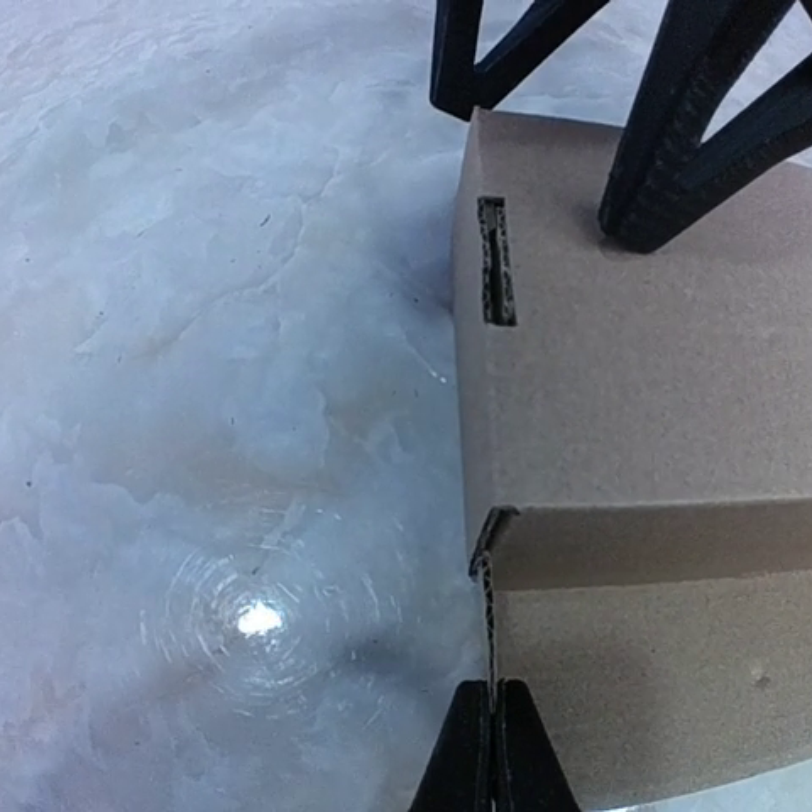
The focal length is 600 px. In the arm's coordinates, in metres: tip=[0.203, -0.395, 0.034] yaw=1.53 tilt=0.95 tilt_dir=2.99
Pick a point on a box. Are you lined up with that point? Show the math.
Box: at (741, 438)
Where the gripper would land, going straight down: (471, 701)
Gap right in the picture ≈ 0.039 m
Gap up in the picture ≈ 0.040 m
Picture right, in the arm's axes = (cos(yaw), sin(yaw)) = (cos(1.53), sin(1.53)) = (0.041, 0.999)
Picture up, in the arm's axes = (-sin(yaw), cos(yaw)) = (-0.999, 0.041)
Move = gap right · picture right + gap up · picture up = 0.039 · (0.041, 0.999) + 0.040 · (-0.999, 0.041) = (-0.038, 0.041) m
New position = tip + move = (0.203, -0.395) + (-0.038, 0.041) = (0.165, -0.354) m
Length of the move = √((-0.038)² + 0.041²) = 0.056 m
Lined up (within 0.02 m)? 0.056 ≥ 0.02, so no
